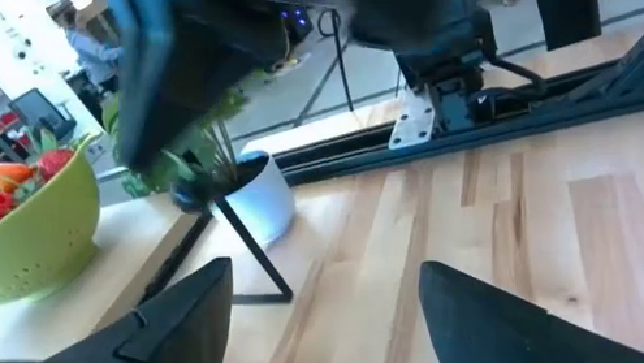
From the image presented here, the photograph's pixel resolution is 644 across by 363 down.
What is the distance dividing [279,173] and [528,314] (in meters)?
0.422

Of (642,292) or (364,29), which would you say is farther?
(642,292)

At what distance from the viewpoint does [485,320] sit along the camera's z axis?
0.254 ft

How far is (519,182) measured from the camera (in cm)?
39.4

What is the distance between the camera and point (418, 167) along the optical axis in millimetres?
484

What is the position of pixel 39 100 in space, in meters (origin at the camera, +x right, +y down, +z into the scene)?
(-3.042, -0.873, 4.325)

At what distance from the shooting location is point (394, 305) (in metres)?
0.343

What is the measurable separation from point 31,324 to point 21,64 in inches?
198.99

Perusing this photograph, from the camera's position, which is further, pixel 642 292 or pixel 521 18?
pixel 521 18

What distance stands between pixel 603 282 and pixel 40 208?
0.367m

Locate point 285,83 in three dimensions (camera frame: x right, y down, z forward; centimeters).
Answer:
(-35.7, -92.8, 406.4)

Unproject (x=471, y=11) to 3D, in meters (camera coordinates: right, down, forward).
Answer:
(0.139, -0.159, 0.414)

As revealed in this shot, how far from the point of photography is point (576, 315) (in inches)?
10.80

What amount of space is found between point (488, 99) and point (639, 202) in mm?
181

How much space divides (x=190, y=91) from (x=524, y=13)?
316.9cm

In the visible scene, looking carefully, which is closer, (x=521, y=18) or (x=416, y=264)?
(x=416, y=264)

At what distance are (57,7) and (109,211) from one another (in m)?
5.074

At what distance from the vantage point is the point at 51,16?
168.60 inches

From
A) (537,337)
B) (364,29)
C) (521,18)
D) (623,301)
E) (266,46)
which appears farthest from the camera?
(521,18)

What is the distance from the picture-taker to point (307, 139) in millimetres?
668

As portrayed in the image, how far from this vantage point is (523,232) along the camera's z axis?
347mm

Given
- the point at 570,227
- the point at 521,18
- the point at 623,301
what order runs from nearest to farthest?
the point at 623,301
the point at 570,227
the point at 521,18

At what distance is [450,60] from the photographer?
0.441 m
